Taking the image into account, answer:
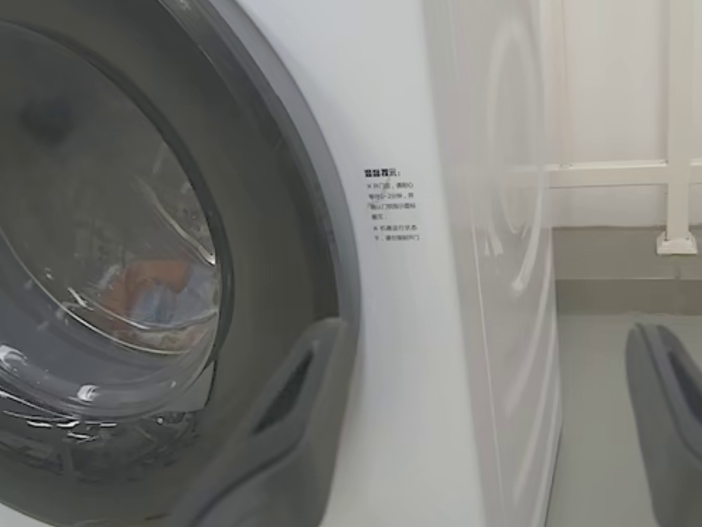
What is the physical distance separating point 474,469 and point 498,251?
0.519 feet

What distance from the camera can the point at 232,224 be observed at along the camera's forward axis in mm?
427

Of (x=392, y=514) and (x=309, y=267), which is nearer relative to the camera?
(x=309, y=267)

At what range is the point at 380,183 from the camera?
399mm

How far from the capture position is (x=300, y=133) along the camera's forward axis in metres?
0.38

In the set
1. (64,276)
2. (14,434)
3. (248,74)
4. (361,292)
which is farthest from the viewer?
(64,276)

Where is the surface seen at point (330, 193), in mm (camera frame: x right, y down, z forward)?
(-12, -40, 397)

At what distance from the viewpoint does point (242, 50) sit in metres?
0.36

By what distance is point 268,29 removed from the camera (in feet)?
1.26

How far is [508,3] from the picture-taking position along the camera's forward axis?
20.70 inches

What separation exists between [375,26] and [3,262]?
430 mm

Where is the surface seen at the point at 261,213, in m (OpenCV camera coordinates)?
(-0.050, -0.029, 0.404)

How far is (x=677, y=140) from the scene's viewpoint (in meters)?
1.02

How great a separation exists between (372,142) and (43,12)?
204 mm

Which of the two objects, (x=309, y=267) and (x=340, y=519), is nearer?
(x=309, y=267)

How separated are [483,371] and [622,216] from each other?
2.708ft

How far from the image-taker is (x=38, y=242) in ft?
2.16

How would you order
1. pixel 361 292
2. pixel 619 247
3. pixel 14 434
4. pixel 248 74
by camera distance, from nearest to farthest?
1. pixel 248 74
2. pixel 361 292
3. pixel 14 434
4. pixel 619 247

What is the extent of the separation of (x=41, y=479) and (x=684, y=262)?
0.94 meters

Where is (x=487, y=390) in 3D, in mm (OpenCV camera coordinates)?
(96, 90, 483)

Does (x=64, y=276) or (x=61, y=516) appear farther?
(x=64, y=276)

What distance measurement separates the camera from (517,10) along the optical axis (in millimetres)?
558

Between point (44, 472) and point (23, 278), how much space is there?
0.577 feet
